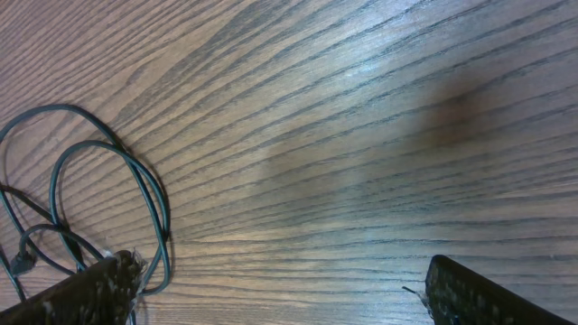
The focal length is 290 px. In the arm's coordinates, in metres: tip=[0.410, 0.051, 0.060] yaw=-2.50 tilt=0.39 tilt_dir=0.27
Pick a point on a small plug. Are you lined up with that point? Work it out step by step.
Small plug: pixel (23, 261)
Going straight down, the gripper lands at: (333, 192)
Gap right in the image ≈ -0.320 m
Gap up in the image ≈ -0.126 m
Image right, in the arm's axes = (cos(yaw), sin(yaw)) = (cos(-2.50), sin(-2.50)) = (-0.801, -0.598)
Image up, in the arm's axes = (-sin(yaw), cos(yaw)) = (0.598, -0.801)
Move = gap right · image right + gap up · image up = -0.320 · (-0.801, -0.598) + (-0.126) · (0.598, -0.801) = (0.181, 0.292) m
Goal = tip + move = (0.410, 0.051) + (0.181, 0.292) = (0.591, 0.343) m
Length of the move = √(0.181² + 0.292²) = 0.344 m
Lined up (within 0.02 m)? 0.344 ≥ 0.02, so no
